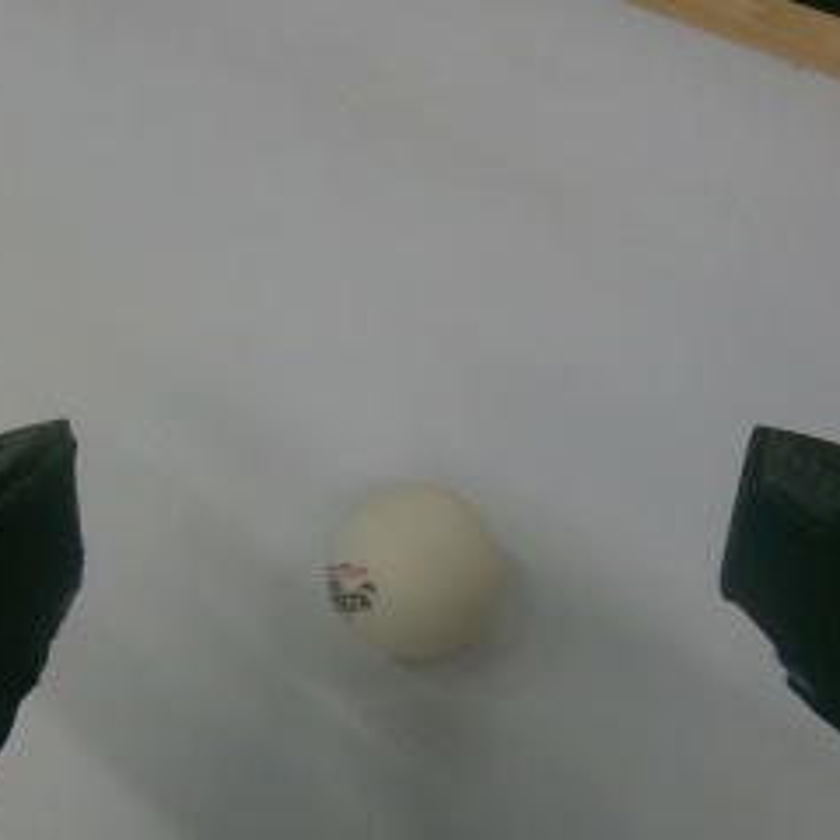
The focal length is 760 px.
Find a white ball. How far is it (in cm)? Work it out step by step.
Position in the image: (414, 572)
Endpoints: (355, 509), (481, 635)
Apparent span = √((481 - 355)² + (635 - 509)²) = 178 px
Real span ≈ 3.9 cm
Depth = focal length · real span / apparent span = 760 · 3.9 / 178 = 16.7 cm
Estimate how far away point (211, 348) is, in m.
0.240
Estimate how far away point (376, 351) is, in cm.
24.1
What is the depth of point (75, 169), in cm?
28.6
